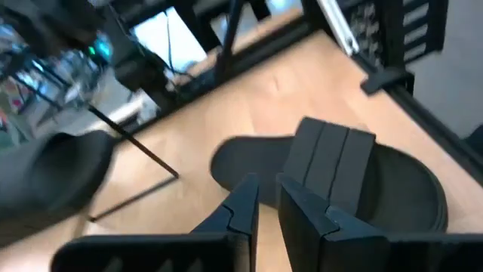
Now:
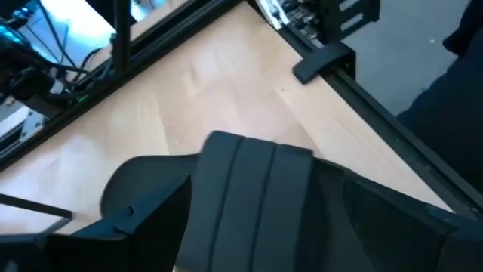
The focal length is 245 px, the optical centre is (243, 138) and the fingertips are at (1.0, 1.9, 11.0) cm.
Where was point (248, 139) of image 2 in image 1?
[329, 124]
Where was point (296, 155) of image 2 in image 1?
[363, 136]
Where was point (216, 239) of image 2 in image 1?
[303, 190]
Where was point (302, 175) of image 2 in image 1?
[366, 148]
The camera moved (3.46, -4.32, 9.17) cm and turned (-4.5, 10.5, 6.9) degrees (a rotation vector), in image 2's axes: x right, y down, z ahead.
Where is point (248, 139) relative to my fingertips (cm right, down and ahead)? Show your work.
Same point in image 1: (329, 124)
Lens distortion: small
Without the rotation = (329, 124) rotated by (4.5, -10.5, -6.9) degrees = (278, 98)
Disparity in y = 98 - 139 = -41 px
Pixels from centre = 98 - 138 = -40 px
Depth = (focal length * move down - pixels from centre * move ahead) / disparity = (245 * (-4.32) - (-40) * 9.17) / (-41) = (-1058.4 - (-366.8)) / (-41) = -691.6 / (-41) = 16.9 cm
Right of the camera = (x - centre x) * depth / focal length = (248 - 243) * 16.9 / 245 = 0.3 cm
Down from the camera = (y - centre y) * depth / focal length = (139 - 138) * 16.9 / 245 = 0.1 cm
From the fingertips = (right, down, depth) - fingertips = (0.3, 0.1, 16.9) - (1.0, 1.9, 11.0) = (-0.7, -1.8, 5.9) cm
Would closing now pinch that exact spot? no
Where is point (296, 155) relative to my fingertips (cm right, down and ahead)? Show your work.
Same point in image 1: (363, 136)
Lens distortion: small
Without the rotation = (363, 136) rotated by (4.5, -10.5, -6.9) degrees = (310, 107)
Disparity in y = 107 - 155 = -48 px
Pixels from centre = 107 - 138 = -31 px
Depth = (focal length * move down - pixels from centre * move ahead) / disparity = (245 * (-4.32) - (-31) * 9.17) / (-48) = (-1058.4 - (-284.27)) / (-48) = -774.13 / (-48) = 16.1 cm
Right of the camera = (x - centre x) * depth / focal length = (296 - 243) * 16.1 / 245 = 3.5 cm
Down from the camera = (y - centre y) * depth / focal length = (155 - 138) * 16.1 / 245 = 1.1 cm
From the fingertips = (right, down, depth) - fingertips = (3.5, 1.1, 16.1) - (1.0, 1.9, 11.0) = (2.5, -0.8, 5.1) cm
Would closing now pinch that exact spot? no
